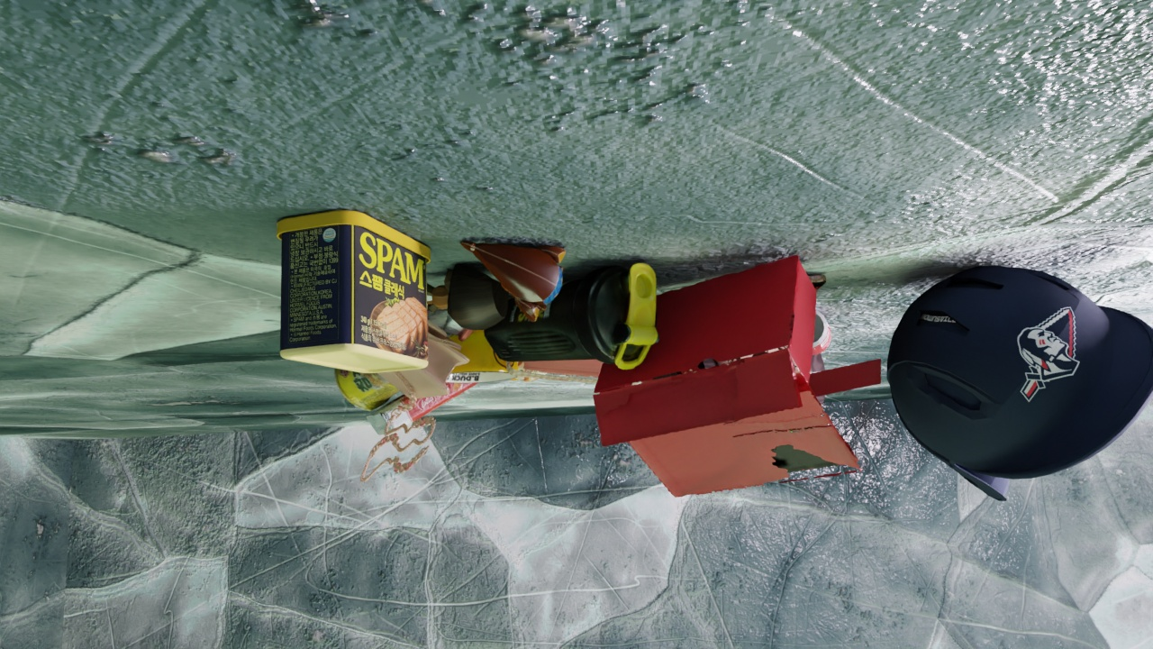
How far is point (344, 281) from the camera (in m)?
0.63
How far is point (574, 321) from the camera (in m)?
0.81
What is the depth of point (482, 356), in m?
1.08
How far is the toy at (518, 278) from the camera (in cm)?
73.8
